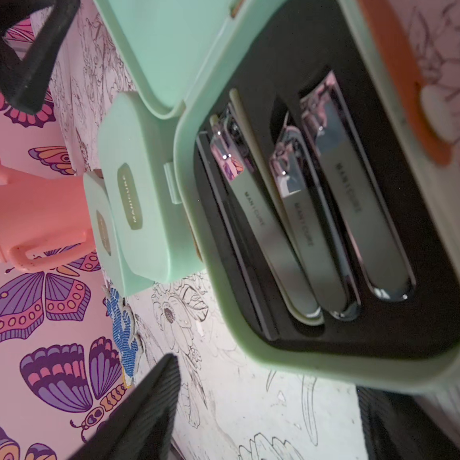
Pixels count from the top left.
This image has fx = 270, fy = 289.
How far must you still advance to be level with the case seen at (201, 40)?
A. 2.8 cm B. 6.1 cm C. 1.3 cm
B
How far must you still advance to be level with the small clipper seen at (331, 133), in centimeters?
0.9 cm
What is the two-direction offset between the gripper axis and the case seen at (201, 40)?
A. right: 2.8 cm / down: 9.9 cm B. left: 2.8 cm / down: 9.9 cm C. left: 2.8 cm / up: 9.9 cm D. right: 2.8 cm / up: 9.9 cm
C
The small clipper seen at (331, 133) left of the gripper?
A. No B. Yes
A
